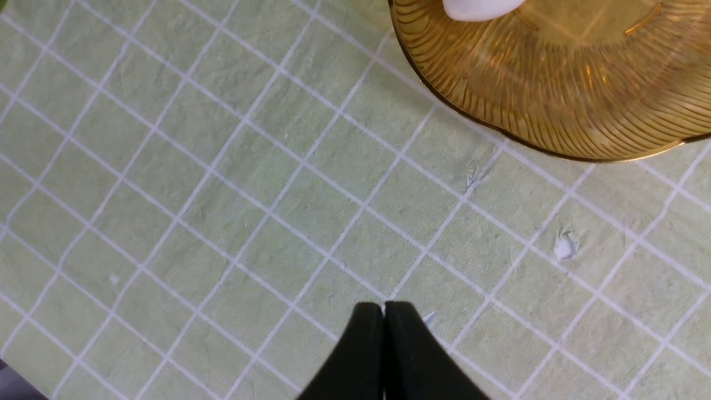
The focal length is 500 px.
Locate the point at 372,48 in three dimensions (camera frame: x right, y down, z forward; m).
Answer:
(0.004, -0.101, 0.316)

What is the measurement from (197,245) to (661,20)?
31.8 centimetres

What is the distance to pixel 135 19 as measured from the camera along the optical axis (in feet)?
1.11

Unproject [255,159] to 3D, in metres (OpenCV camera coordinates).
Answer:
(-0.072, -0.032, 0.328)

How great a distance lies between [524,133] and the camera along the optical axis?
0.28 metres

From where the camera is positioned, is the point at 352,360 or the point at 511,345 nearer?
the point at 352,360

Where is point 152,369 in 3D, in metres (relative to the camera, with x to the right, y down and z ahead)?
(-0.143, 0.107, 0.339)

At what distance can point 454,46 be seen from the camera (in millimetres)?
307

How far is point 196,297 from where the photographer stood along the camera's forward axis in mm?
334

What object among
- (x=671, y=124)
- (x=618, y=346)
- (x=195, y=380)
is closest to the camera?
(x=671, y=124)

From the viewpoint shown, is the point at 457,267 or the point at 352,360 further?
the point at 457,267

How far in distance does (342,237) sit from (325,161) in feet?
0.16

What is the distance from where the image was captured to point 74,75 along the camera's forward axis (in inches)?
13.53

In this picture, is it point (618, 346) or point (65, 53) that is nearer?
point (618, 346)

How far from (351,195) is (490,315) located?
0.11 meters

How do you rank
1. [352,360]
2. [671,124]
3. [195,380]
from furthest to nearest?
[195,380], [671,124], [352,360]

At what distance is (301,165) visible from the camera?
32.4 centimetres

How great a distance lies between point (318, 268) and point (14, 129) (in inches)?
9.19

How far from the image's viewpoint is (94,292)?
1.124ft

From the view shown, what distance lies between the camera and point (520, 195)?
12.13 inches

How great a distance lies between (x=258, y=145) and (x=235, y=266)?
0.08 metres

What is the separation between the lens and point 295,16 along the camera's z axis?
12.71 inches

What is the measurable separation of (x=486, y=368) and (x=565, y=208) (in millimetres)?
109
